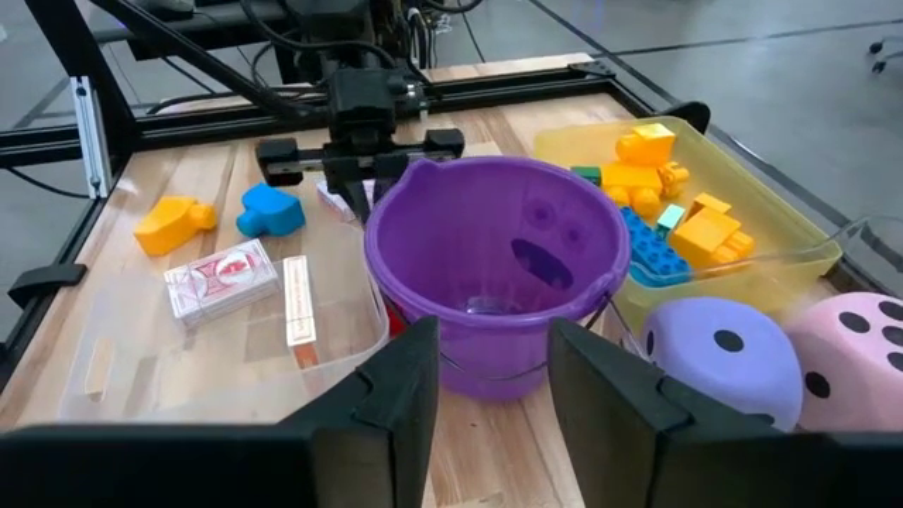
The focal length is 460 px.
Checking the blue brick seen at [653, 254] against the purple die seen at [720, 346], the one nearer my gripper is the purple die.
The forward distance from the fingertips along the gripper's axis to the pink die seen at [844, 333] is 0.16 meters.
To center the pink die seen at [844, 333] on the tool axis, the gripper moves 0.24 meters to the right and 0.09 meters down.
